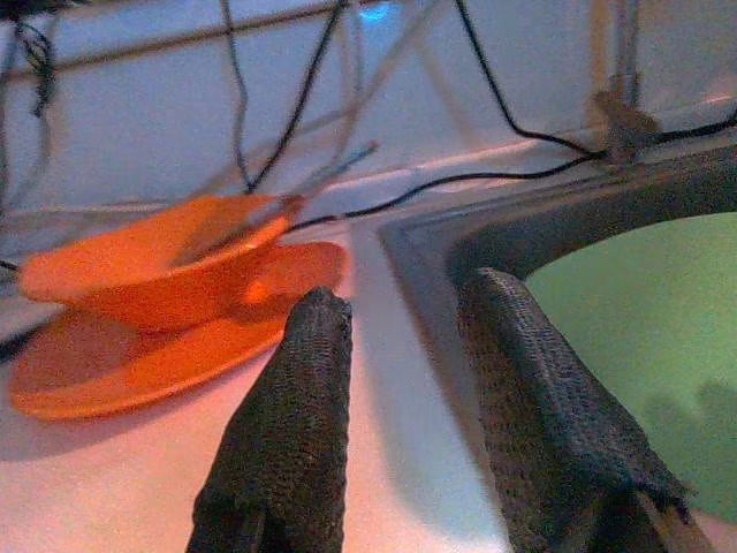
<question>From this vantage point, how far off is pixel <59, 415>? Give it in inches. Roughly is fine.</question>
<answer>10 in.</answer>
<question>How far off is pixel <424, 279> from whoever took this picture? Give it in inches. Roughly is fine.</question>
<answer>13 in.</answer>
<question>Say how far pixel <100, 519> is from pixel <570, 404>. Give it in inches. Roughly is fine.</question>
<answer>8 in.</answer>
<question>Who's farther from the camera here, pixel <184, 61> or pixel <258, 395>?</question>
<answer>Pixel <184, 61>.</answer>
